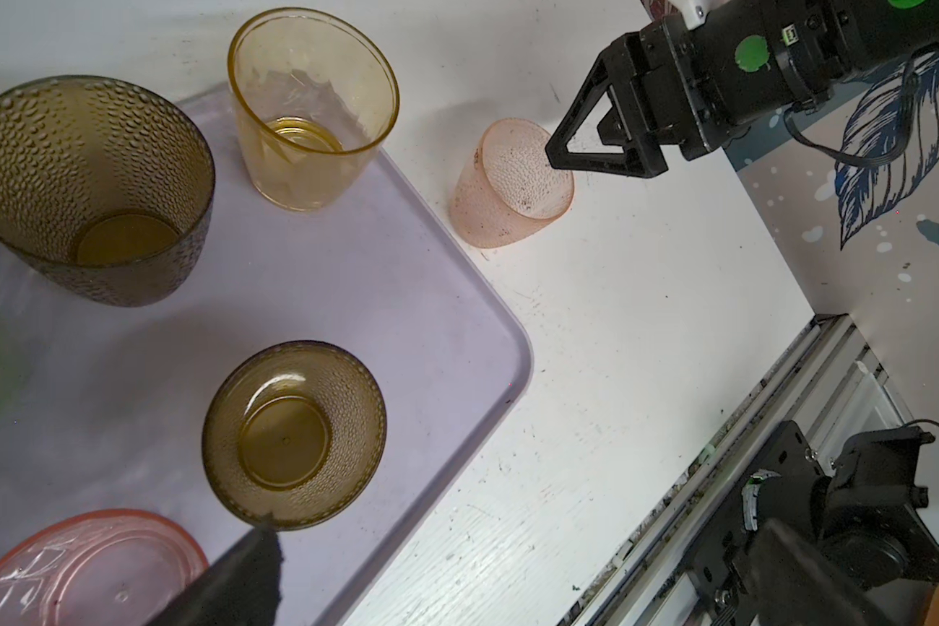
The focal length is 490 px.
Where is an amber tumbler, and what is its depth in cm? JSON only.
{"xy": [81, 161], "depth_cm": 22.7}
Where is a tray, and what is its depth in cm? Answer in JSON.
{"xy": [356, 275], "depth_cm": 32.5}
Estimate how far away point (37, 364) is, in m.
0.235
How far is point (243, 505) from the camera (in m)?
0.198
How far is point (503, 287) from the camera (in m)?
0.381
